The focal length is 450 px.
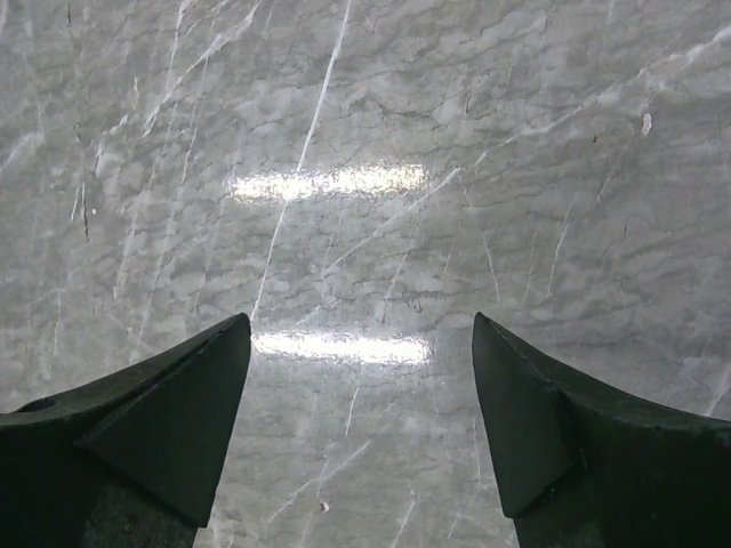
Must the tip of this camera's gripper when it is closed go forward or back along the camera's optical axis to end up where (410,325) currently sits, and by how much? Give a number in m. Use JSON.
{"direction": "forward", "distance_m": 0.088}

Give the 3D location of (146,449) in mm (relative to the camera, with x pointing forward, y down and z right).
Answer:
(83, 33, -42)

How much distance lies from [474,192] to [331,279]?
0.293 ft

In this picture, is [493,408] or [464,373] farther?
[464,373]

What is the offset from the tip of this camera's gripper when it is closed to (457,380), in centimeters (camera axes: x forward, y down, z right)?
(8.2, 3.8, 4.8)

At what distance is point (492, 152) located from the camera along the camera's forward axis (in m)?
0.215

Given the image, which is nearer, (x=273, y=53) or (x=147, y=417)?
(x=147, y=417)

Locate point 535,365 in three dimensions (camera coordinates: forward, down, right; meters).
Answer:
(0.099, 0.021, 0.035)

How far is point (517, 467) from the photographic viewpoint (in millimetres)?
100

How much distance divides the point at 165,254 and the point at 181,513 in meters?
0.219

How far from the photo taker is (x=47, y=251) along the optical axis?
1.053ft

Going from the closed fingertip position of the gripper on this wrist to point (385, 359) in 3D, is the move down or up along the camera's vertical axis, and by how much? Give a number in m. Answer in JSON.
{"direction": "down", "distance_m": 0.029}

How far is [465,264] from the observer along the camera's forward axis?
22.5 cm

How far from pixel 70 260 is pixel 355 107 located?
0.766 feet

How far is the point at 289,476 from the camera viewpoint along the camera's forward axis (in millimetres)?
271

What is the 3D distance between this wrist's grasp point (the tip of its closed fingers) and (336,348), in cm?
10.7

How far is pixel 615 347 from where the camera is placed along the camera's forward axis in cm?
20.6

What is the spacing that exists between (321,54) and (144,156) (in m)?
0.134

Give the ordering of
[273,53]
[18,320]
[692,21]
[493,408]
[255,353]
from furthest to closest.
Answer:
[18,320] → [255,353] → [273,53] → [692,21] → [493,408]

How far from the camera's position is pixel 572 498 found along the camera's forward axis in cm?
7.2

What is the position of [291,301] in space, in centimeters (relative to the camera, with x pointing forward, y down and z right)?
(25.9, 1.7, -4.8)

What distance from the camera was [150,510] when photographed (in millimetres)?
85

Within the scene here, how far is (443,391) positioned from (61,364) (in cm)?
28.3

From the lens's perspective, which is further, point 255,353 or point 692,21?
point 255,353

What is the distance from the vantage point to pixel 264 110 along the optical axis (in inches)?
9.98

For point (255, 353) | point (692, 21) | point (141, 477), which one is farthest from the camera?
point (255, 353)

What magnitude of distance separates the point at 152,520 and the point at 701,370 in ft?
0.710
